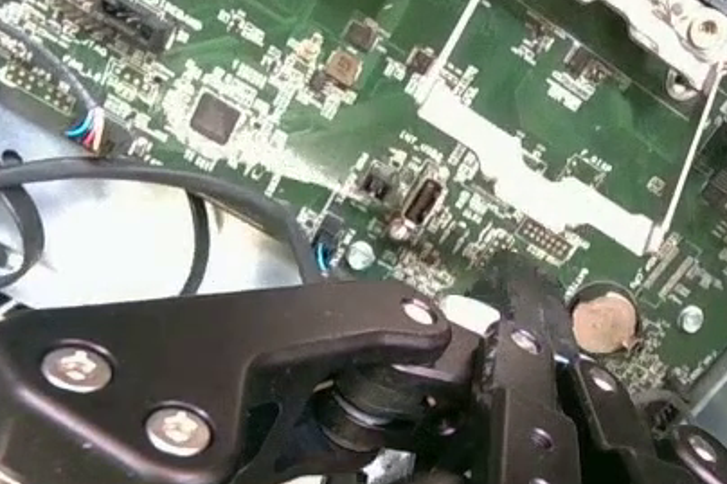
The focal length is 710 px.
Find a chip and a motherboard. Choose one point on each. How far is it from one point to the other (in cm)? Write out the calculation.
Chip: at (213, 117), depth ≈ 19.2 cm
Motherboard: at (645, 99), depth ≈ 19.1 cm
Gap in the image plane ≈ 11.7 cm
Depth gap = 19.2 - 19.1 = 0.1 cm
Straight-line distance = sqrt(gap in the image plane^2 + depth gap^2) = sqrt(11.7^2 + 0.1^2) = 11.7 cm
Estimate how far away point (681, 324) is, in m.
0.219
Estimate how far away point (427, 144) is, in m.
0.196
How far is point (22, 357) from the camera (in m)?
0.067
